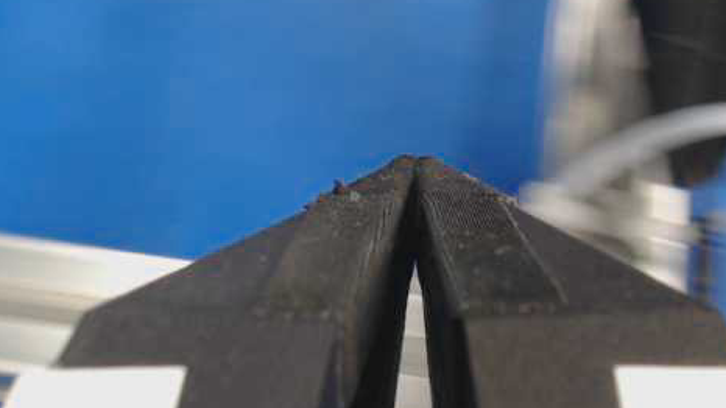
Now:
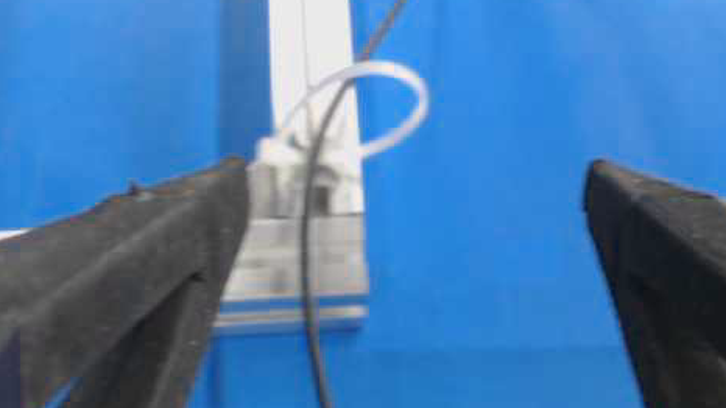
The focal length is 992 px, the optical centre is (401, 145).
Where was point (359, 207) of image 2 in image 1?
hidden
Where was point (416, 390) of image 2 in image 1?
out of view
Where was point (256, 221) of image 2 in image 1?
hidden
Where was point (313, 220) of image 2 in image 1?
hidden
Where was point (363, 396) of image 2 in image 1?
out of view
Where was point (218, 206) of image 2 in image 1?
on the gripper
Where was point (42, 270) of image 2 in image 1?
on the gripper
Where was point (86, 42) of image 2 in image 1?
out of view
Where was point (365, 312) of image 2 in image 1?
out of view
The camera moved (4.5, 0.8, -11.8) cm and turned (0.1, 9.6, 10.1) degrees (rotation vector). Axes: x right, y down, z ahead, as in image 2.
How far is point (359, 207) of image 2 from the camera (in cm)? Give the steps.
In image 1: hidden, so can't triangulate
Depth ≈ 34.2 cm
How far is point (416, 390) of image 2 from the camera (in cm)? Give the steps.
In image 1: out of view, so can't triangulate
Depth ≈ 33.4 cm
